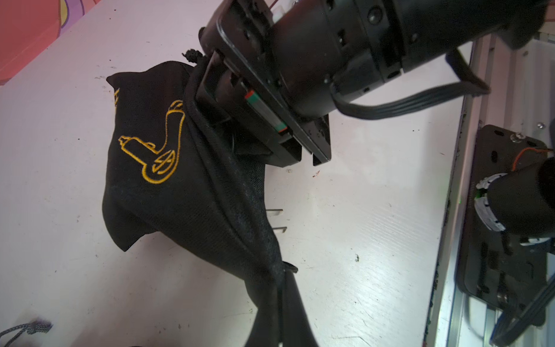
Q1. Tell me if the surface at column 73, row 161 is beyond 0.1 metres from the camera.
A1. yes

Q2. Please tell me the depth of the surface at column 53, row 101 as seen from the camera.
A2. 0.328 metres

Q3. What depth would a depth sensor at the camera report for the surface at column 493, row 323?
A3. 0.194 metres

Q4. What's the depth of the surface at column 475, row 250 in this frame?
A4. 0.207 metres

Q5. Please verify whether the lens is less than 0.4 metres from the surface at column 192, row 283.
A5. yes

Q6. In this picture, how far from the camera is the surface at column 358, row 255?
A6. 0.220 metres

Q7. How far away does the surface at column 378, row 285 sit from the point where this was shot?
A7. 0.209 metres

